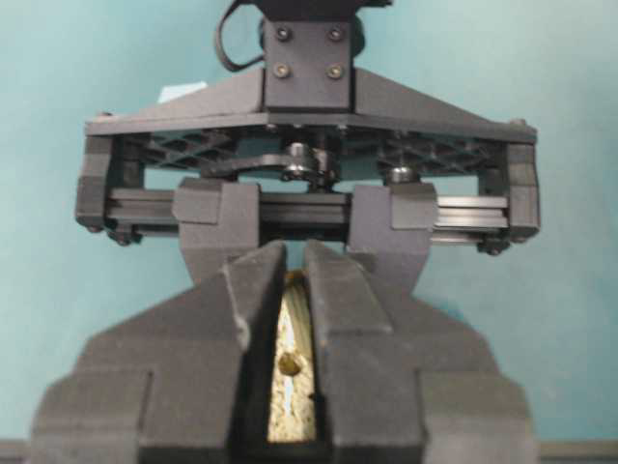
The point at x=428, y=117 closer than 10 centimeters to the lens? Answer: nope
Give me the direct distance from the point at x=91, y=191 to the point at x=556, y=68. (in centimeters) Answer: 31 centimeters
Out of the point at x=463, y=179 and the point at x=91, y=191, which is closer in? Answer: the point at x=91, y=191
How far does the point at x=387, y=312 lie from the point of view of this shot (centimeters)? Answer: 10 centimeters
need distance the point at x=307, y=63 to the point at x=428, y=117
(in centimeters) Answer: 4 centimeters
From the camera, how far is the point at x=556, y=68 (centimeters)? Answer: 38 centimeters
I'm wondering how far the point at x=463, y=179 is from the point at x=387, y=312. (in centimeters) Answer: 22 centimeters
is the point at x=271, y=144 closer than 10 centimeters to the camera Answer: nope
